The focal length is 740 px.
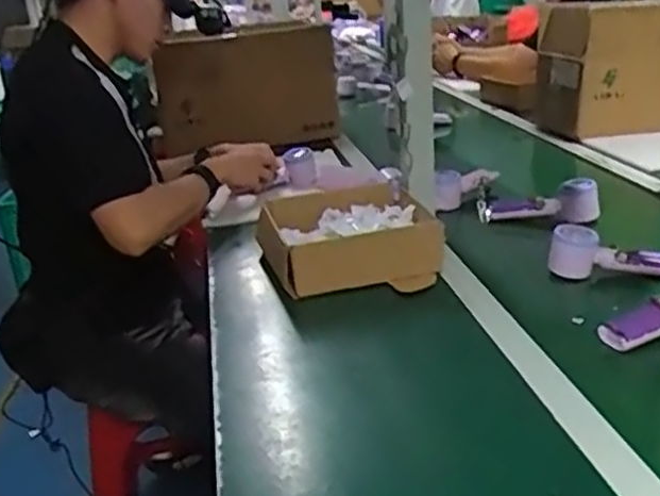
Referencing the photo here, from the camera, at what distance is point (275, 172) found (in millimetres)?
1292

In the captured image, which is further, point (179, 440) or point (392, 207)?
point (179, 440)

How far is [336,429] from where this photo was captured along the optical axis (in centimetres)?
94.3

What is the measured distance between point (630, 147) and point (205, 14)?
2.703 ft

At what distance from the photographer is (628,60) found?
140.8 cm

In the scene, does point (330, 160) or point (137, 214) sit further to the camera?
point (330, 160)

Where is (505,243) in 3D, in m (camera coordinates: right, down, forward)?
(0.268, -0.007, 1.127)

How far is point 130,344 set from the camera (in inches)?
48.97

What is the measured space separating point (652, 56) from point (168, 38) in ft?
2.963

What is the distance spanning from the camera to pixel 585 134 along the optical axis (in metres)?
1.460

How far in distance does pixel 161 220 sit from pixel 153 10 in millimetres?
361

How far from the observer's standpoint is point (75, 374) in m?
1.265

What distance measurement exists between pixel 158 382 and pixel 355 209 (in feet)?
1.522

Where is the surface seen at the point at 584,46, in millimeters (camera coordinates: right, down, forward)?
(485, -385, 1403)

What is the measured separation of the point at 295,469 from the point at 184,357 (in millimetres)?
399

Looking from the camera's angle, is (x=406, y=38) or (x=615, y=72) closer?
(x=406, y=38)

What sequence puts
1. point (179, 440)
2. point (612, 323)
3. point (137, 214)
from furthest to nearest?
point (179, 440) → point (137, 214) → point (612, 323)

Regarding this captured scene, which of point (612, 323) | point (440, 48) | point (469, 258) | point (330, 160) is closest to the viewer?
point (612, 323)

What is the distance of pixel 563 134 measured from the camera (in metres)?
1.516

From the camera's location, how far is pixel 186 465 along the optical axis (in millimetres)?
1642

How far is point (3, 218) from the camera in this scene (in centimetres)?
243.3

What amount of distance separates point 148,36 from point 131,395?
0.588 m

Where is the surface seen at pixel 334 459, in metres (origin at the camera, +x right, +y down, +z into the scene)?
(0.006, 0.269, 0.947)
